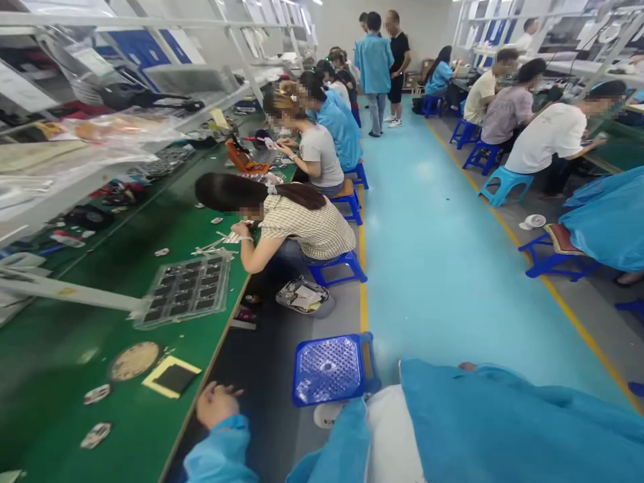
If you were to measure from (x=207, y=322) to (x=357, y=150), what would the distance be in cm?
201.2

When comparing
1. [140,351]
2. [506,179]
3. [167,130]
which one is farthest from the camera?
[506,179]

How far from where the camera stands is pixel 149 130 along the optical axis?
100.4cm

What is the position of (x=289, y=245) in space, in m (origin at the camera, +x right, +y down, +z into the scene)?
(-0.154, 0.027, 1.183)

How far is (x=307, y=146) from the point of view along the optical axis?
1255 mm

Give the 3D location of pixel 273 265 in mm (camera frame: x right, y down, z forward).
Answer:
(-244, 174, 1263)

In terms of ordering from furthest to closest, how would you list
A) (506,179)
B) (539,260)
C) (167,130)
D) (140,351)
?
(506,179) > (539,260) > (167,130) > (140,351)

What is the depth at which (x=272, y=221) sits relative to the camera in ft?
2.602

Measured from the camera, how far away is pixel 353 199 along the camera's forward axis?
5.628 ft

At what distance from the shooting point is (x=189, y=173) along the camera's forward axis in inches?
70.04

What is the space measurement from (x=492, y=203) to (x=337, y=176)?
1556 millimetres

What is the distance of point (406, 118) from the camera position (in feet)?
12.063

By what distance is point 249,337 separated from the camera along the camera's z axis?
4.844ft

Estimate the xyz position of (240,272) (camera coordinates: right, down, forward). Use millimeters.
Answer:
(-298, 159, 937)

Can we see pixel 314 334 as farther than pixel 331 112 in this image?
No

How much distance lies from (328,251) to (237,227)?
41.8 centimetres

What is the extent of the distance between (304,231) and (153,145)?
688 millimetres

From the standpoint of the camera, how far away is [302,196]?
2.620 feet

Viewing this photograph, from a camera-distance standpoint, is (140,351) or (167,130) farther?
(167,130)

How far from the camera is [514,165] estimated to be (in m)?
1.450

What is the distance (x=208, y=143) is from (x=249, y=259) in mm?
1603

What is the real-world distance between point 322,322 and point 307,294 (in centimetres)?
27.2
